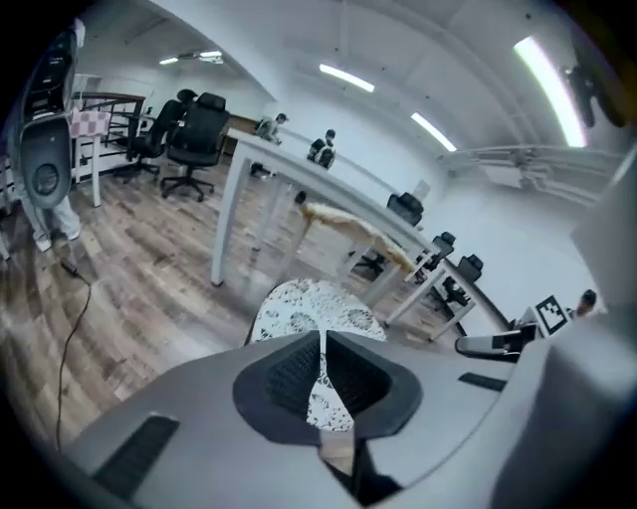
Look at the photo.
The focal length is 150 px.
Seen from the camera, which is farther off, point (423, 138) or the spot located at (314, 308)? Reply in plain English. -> I think point (423, 138).
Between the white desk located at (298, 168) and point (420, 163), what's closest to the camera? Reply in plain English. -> That would be the white desk located at (298, 168).
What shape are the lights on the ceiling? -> Long, straight tubes
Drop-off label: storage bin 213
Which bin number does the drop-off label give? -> The label gives storage bin 213.
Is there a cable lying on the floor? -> Yes, a dark cable runs across the floor on the left.
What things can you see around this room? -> There are white tables, black office chairs, a few people, ceiling lights, a cable and part of a gripper.
